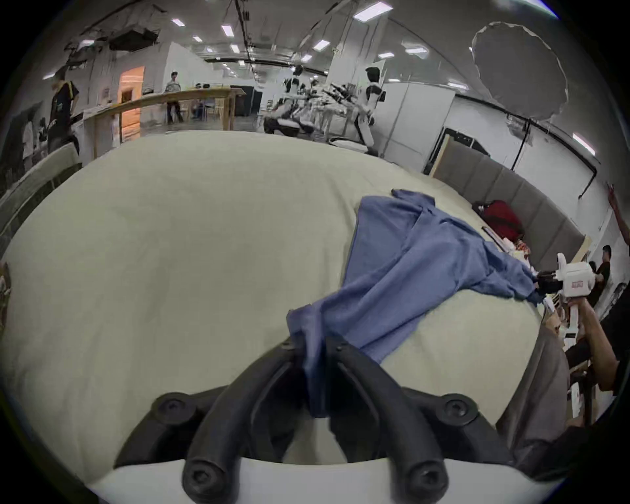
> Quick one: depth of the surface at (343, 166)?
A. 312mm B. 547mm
B
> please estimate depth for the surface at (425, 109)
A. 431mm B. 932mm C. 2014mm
C
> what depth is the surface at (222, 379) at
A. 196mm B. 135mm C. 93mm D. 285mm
C
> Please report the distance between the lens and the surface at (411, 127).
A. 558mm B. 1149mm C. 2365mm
C
